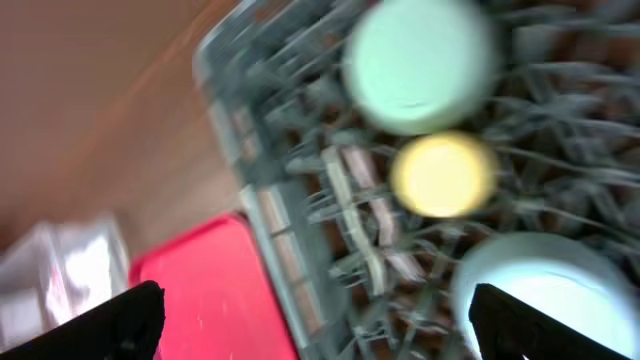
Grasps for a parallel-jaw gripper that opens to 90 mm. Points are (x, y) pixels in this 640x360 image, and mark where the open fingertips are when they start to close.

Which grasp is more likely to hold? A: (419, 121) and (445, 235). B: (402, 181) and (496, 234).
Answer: A

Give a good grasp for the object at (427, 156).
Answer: [[435, 122], [459, 227]]

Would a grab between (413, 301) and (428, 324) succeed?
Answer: No

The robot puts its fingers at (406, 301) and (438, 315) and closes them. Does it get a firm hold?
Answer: Yes

